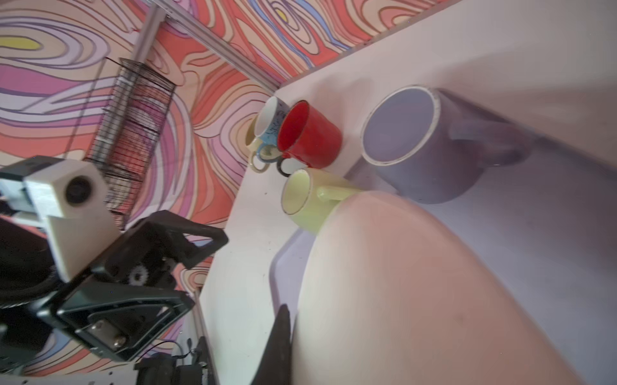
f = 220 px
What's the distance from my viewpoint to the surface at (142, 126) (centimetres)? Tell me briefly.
59.3 cm.
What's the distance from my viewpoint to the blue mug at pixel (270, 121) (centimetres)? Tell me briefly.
42.2 cm.
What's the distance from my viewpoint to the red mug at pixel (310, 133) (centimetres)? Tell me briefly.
33.5 cm.
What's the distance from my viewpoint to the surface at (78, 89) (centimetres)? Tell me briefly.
53.8 cm.
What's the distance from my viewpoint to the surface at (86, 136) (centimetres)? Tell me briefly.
55.4 cm.
